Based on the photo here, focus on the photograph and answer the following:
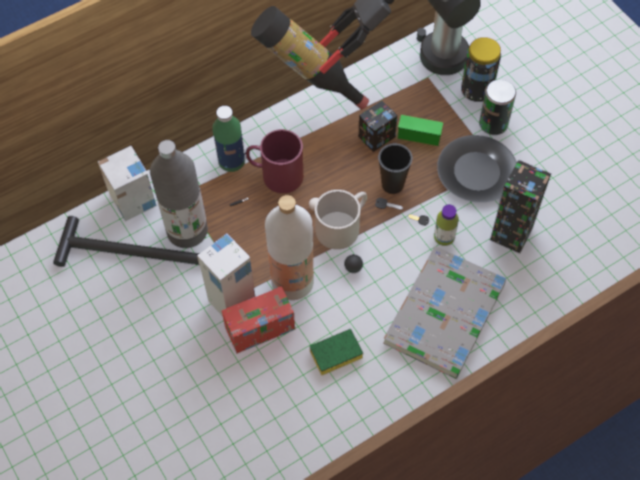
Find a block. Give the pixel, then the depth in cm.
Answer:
(419, 130), 226.5 cm

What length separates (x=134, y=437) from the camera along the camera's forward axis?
1.98 m

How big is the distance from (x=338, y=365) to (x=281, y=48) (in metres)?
0.65

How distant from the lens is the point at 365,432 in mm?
1980

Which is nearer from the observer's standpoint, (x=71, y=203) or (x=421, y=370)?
(x=421, y=370)

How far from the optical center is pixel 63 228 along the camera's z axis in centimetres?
218.3

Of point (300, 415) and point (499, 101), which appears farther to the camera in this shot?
point (499, 101)

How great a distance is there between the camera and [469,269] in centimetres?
211.8

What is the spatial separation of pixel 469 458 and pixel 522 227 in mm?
467

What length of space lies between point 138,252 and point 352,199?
0.46 m

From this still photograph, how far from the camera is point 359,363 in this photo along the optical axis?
2049 millimetres

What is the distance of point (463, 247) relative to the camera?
217.3cm

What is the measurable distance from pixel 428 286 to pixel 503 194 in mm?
242

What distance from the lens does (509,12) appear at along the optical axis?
2483 mm

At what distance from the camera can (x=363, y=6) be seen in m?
2.13

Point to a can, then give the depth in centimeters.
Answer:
[497, 107], 221.7 centimeters

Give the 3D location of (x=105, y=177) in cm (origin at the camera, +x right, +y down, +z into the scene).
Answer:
(-44.2, -12.9, 214.3)

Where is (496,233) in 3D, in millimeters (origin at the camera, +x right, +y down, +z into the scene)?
(364, -13, 2145)
